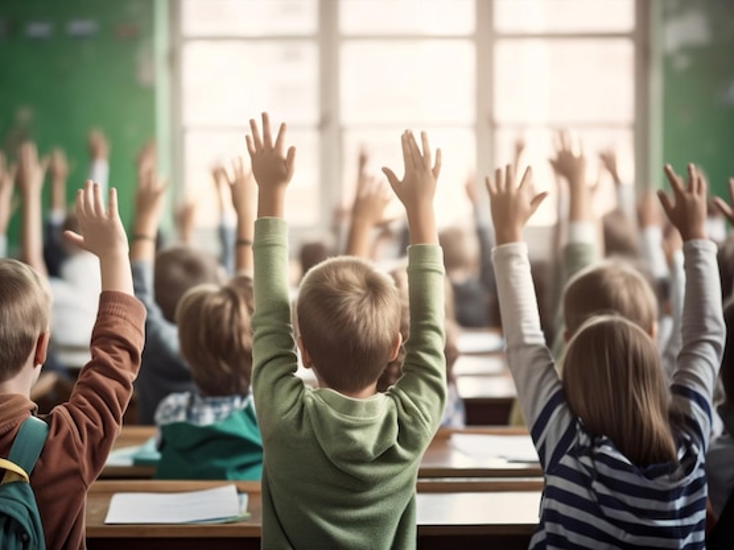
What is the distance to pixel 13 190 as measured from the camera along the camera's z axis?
7.29 meters

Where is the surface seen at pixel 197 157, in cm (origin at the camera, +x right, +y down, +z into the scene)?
(-119, -82, 755)

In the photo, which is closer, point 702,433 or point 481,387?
point 702,433

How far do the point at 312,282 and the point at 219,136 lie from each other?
608cm

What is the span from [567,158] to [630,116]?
217 inches

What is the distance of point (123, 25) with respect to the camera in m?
7.11

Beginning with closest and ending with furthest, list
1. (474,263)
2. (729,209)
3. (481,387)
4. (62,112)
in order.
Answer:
(729,209) < (481,387) < (474,263) < (62,112)

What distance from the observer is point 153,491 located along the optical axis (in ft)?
6.59

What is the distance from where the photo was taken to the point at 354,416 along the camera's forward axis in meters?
1.57

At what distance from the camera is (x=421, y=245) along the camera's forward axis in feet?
5.47

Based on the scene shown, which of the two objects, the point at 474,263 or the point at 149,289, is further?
the point at 474,263

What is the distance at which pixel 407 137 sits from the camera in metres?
1.73

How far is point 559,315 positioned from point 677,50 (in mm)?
5168

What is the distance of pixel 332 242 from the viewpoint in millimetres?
4729

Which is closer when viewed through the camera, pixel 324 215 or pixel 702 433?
pixel 702 433

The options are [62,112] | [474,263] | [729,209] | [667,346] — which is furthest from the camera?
[62,112]

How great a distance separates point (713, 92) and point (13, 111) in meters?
4.71

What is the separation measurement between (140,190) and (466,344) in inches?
80.7

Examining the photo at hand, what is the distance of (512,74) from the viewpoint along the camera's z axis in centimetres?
762

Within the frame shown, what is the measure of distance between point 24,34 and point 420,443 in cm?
625

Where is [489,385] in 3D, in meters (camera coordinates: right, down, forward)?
(0.39, 0.35, 3.42)

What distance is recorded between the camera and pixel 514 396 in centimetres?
323

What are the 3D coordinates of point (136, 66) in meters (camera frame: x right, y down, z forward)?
(-1.53, -1.39, 7.14)
